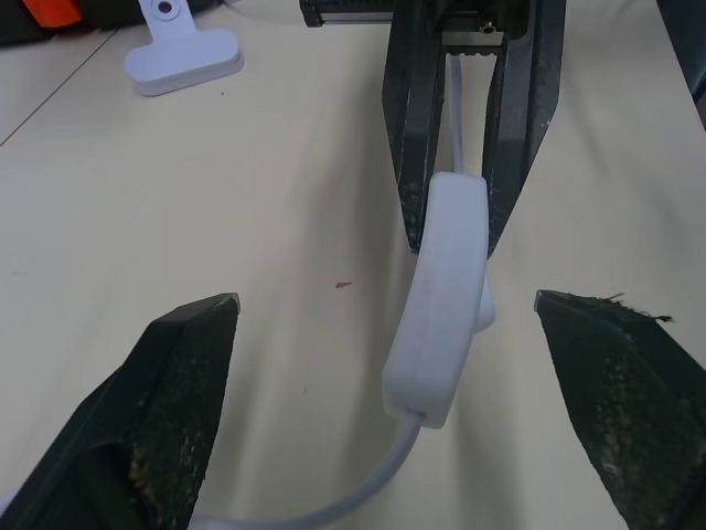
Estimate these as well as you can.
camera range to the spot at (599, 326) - 7.6 centimeters.
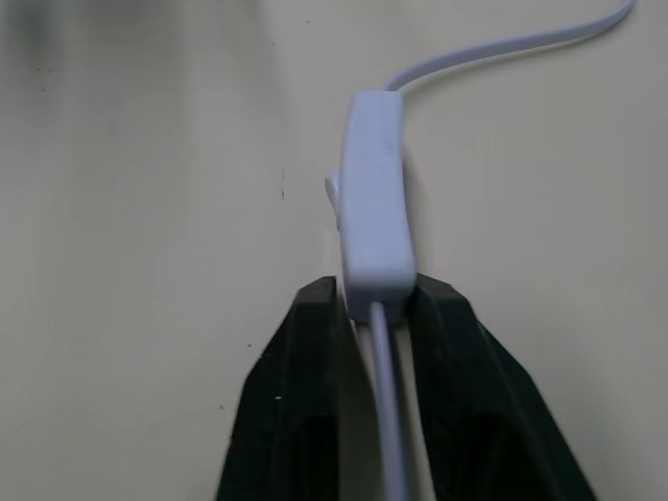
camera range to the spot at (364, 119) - 10.2 centimeters.
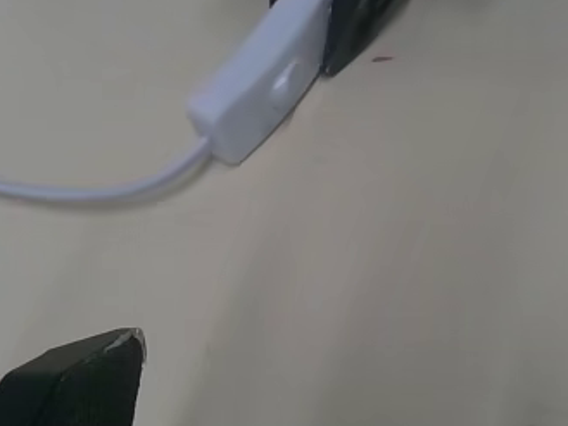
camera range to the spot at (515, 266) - 17.8 centimeters.
